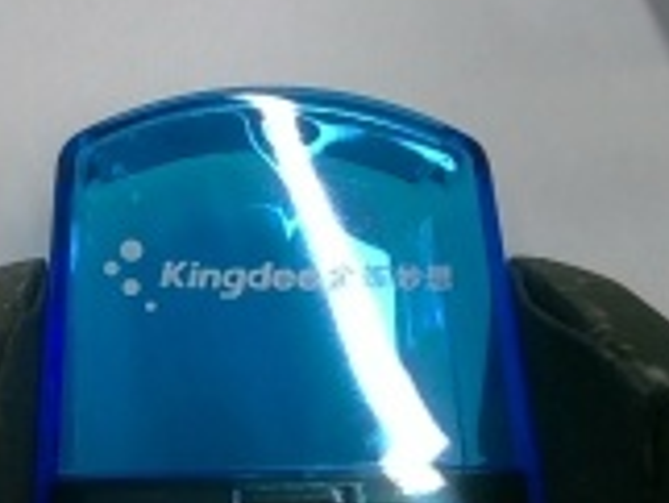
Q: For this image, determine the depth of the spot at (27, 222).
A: 4.7 in
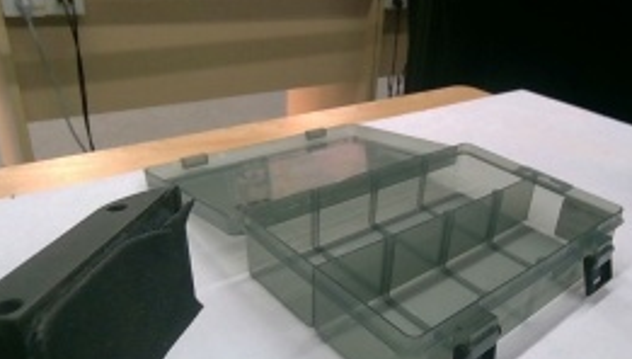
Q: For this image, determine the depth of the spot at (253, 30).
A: 64.7 in
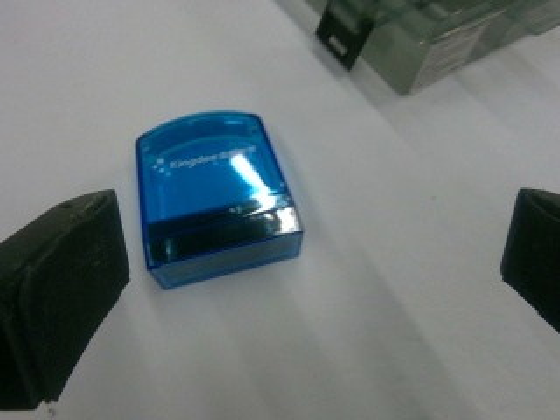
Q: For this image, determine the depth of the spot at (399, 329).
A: 4.9 in
